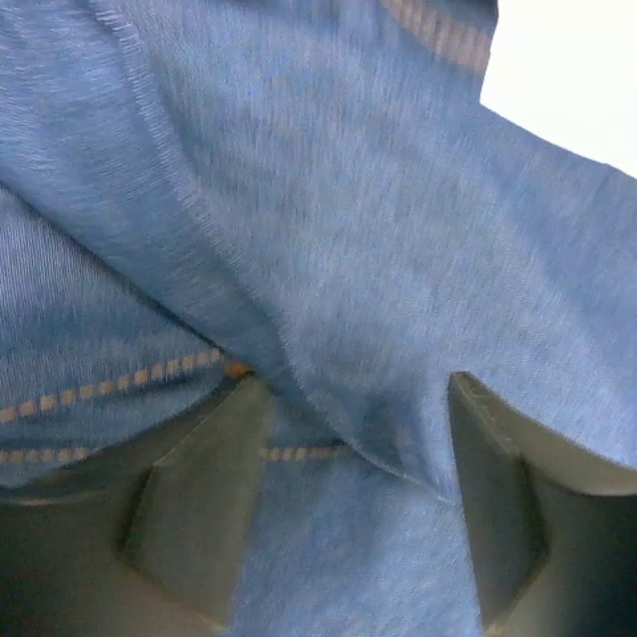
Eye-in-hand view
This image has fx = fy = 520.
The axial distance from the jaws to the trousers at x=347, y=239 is 0.033 m.
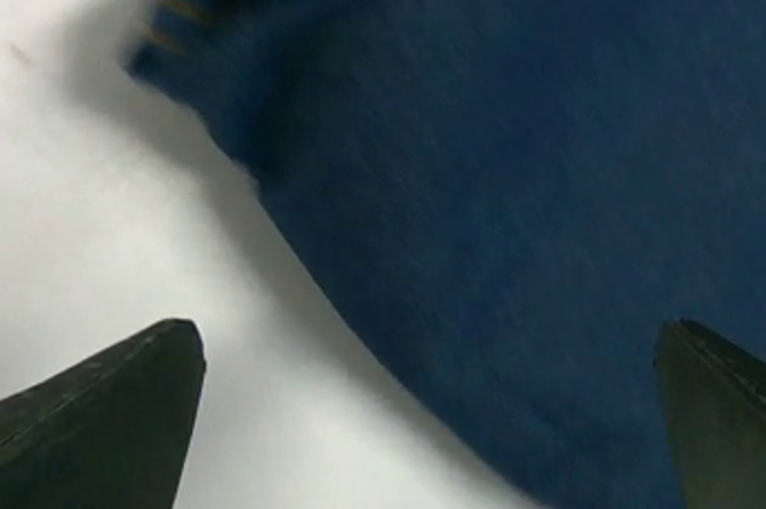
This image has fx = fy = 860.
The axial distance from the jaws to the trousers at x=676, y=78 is 0.118 m.
